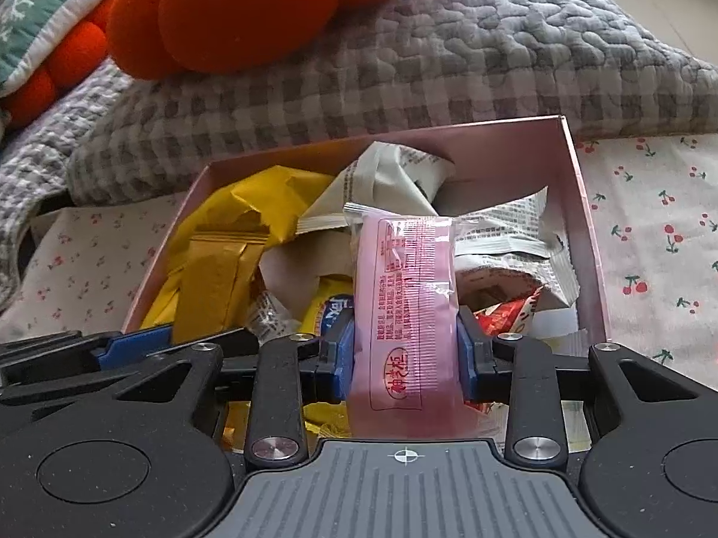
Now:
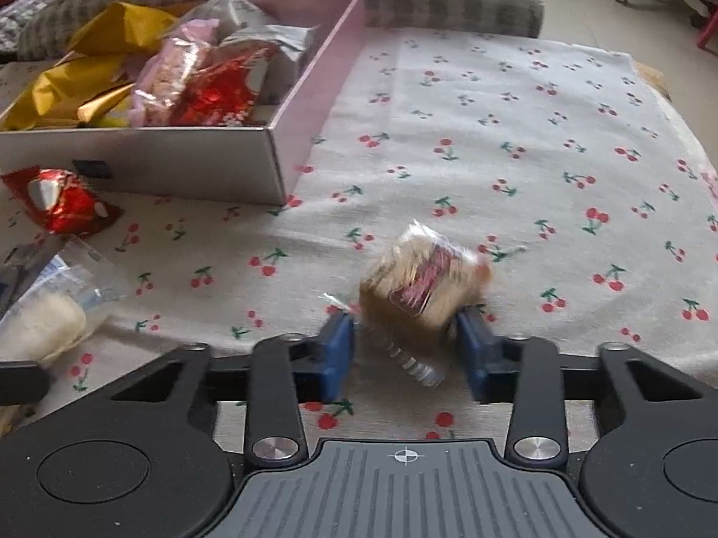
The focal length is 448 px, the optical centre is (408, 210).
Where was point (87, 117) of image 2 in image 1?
hidden
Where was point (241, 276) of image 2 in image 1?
out of view
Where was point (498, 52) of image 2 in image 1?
[716, 172]
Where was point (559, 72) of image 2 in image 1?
out of view
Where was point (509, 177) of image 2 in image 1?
out of view
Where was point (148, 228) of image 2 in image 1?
out of view
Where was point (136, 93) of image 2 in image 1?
hidden
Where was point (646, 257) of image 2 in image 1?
out of view
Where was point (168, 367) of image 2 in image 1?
on the gripper
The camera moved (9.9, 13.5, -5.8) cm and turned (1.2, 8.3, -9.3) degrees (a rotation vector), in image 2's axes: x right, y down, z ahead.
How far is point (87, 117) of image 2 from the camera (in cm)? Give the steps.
Match in image 1: hidden, so can't triangulate
Estimated depth ≈ 21.8 cm
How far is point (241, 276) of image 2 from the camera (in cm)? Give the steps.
Match in image 1: out of view, so can't triangulate
Estimated depth ≈ 18.6 cm
